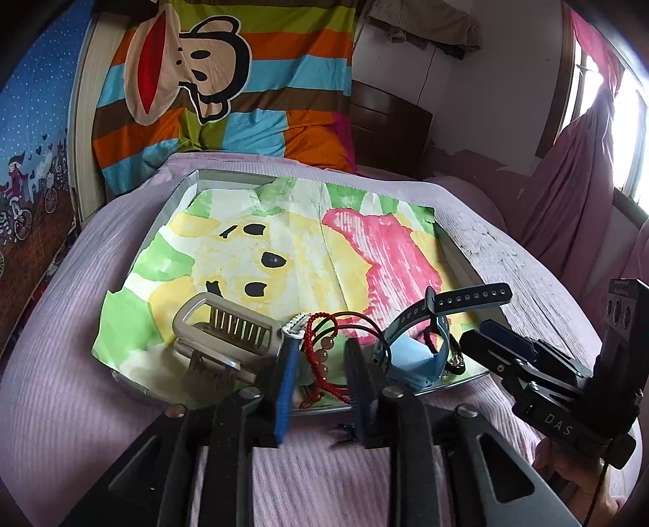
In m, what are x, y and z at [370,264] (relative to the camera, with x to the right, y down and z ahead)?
(0.055, -0.020, 0.270)

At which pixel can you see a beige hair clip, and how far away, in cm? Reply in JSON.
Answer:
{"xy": [227, 333], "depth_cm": 15.1}

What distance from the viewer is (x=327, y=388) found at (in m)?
0.141

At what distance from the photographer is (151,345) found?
124 mm

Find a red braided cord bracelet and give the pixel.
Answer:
(321, 357)

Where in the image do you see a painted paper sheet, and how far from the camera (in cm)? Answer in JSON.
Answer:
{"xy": [284, 243], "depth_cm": 24.5}

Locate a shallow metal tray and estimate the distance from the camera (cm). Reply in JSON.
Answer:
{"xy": [185, 191], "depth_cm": 22.3}

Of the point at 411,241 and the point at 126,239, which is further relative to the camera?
the point at 411,241

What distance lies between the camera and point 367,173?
4.223 ft

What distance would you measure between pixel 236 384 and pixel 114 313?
0.255 ft

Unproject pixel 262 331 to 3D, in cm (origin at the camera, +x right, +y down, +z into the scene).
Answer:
(-3.4, 2.9, 14.2)

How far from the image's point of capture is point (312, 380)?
0.142 meters

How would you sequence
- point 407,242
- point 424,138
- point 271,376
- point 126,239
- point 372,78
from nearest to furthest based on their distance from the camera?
point 271,376, point 126,239, point 407,242, point 372,78, point 424,138

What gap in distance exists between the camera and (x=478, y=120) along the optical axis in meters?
1.030

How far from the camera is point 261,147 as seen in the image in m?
0.924

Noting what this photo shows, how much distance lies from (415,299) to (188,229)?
0.783 feet

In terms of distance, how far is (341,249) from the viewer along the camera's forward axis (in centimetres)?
27.0

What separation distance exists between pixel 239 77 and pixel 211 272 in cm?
125.4

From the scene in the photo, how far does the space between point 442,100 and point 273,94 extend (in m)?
1.191

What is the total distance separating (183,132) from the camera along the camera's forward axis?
2.638ft

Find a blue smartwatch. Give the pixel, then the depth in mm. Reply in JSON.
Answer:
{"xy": [422, 345], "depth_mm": 184}

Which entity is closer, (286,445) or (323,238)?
(286,445)
